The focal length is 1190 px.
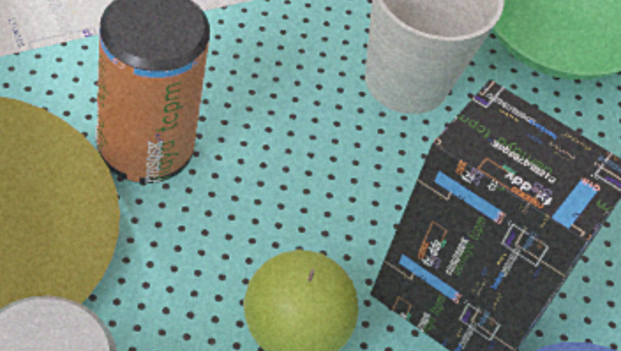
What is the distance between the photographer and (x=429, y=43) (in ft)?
2.54

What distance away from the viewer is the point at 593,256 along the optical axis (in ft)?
2.64

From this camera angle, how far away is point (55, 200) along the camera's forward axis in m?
0.75

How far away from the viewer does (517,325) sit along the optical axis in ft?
2.25

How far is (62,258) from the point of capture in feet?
2.38

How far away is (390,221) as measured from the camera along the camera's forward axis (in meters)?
0.80

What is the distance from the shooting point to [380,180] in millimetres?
813

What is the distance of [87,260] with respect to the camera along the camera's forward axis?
0.72 metres

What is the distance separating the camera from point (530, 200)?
0.62 metres
